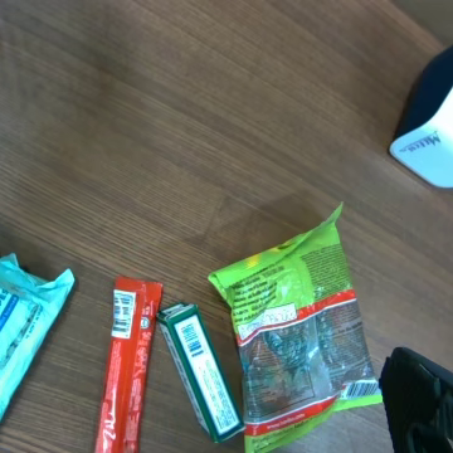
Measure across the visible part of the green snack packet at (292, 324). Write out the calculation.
Real size: about 14.2 cm
Opposite edges: (276, 246), (314, 426)
Size in pixels = sqrt((314 - 276)^2 + (426 - 246)^2) = 184 px
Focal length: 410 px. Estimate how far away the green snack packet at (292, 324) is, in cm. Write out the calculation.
Distance from the camera = focal length * real size / size in pixels = 410 * 14.2 / 184 = 31.6 cm
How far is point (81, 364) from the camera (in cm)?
28.6
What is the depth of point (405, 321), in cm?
38.9
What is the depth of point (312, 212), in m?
0.365
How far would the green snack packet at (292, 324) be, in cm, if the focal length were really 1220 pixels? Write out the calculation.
Distance from the camera = focal length * real size / size in pixels = 1220 * 14.2 / 184 = 94.2 cm
